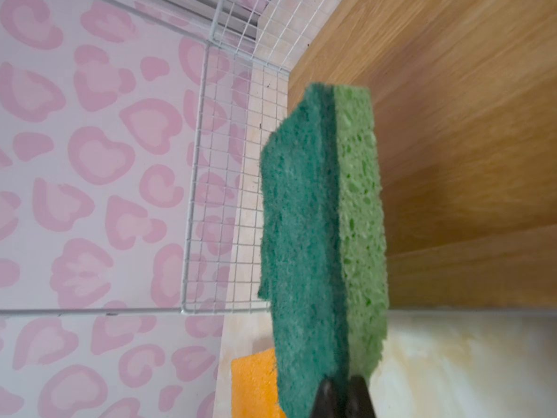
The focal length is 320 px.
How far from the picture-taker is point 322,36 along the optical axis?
0.765 ft

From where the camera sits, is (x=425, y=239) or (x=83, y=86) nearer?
(x=425, y=239)

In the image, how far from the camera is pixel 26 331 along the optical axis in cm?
46.1

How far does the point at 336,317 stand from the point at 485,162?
0.07 metres

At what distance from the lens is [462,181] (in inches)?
4.19

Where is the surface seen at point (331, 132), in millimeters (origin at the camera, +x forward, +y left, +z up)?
(95, -17, 22)

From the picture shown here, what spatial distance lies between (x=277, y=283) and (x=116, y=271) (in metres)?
0.42

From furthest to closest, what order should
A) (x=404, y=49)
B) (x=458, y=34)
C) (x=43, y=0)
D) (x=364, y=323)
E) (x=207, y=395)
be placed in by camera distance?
(x=207, y=395) > (x=43, y=0) > (x=404, y=49) > (x=458, y=34) > (x=364, y=323)

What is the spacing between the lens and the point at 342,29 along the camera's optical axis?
0.672 ft

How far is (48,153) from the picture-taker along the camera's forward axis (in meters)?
0.46

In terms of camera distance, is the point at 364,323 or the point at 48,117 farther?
the point at 48,117

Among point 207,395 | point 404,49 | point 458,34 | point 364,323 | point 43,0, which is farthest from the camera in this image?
point 207,395

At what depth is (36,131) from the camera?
460 millimetres

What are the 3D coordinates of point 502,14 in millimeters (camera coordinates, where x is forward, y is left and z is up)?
(98, -78, 64)

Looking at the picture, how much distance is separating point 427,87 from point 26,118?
1.615 feet

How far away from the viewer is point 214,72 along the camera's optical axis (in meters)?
0.53

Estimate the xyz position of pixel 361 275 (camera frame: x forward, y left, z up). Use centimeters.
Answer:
(8.9, -2.5, -1.8)

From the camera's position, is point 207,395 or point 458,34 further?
point 207,395

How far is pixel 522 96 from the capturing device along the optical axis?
8.9 centimetres

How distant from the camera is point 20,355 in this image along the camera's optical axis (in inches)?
18.09

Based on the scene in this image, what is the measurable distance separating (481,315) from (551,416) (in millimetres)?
34

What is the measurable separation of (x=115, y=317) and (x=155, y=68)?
337 mm

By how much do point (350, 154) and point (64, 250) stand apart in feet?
1.58
